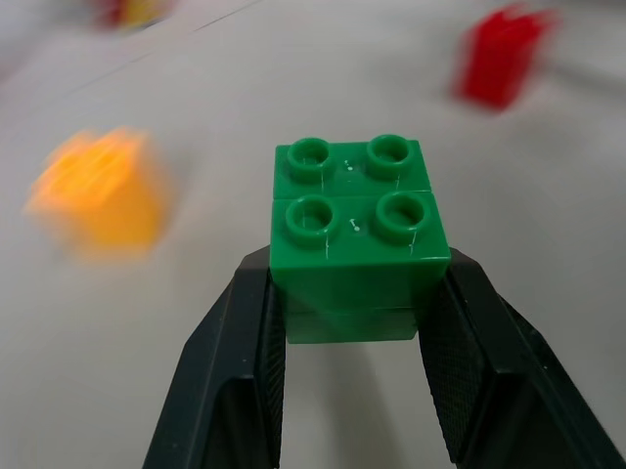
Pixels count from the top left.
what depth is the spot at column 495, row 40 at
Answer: About 7.4 inches
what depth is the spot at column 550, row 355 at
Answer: About 2.4 inches
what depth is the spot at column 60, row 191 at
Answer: About 6.0 inches
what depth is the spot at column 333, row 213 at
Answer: About 2.9 inches
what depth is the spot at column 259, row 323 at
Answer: About 2.5 inches
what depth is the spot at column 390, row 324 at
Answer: About 3.4 inches
